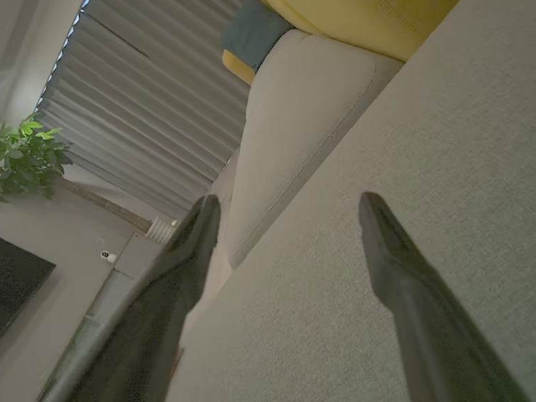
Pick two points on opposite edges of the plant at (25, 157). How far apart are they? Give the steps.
True size ≈ 67.4 cm
Edges: (16, 125), (37, 194)
Apparent size = sqrt((37 - 16)^2 + (194 - 125)^2) = 72 px
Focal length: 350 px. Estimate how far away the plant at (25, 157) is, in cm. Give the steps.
Depth = focal length * true size / apparent size = 350 * 67.4 / 72 = 327.6 cm
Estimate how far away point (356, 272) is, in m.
0.268
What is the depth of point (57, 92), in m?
3.735
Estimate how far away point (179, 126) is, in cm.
393.3
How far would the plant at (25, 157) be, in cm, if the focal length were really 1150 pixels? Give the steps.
Depth = focal length * true size / apparent size = 1150 * 67.4 / 72 = 1076.5 cm
